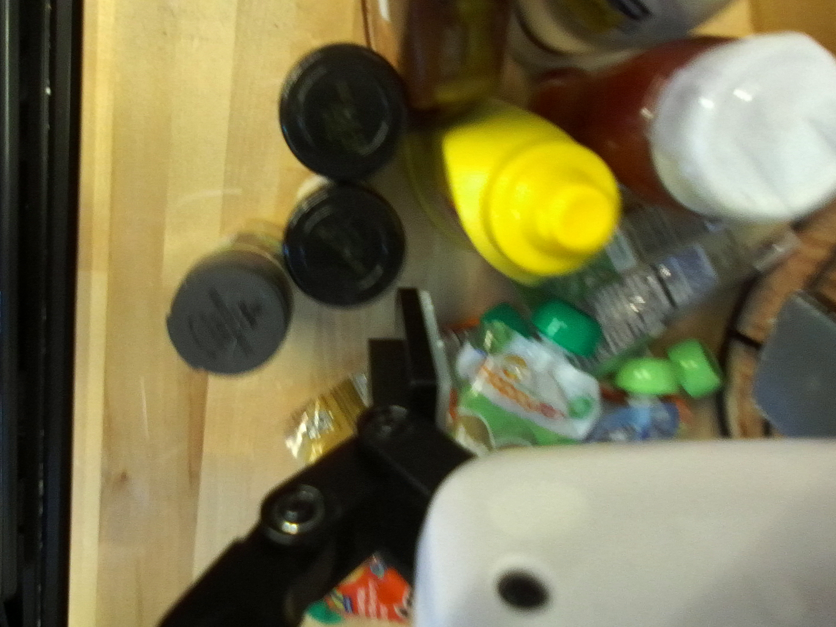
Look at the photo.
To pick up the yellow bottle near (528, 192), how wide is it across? It's about 45 millimetres across.
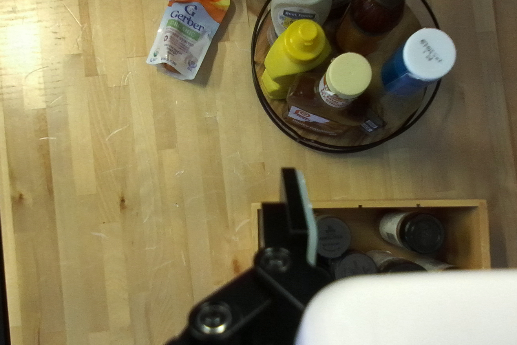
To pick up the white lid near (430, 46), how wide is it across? It's about 42 millimetres across.
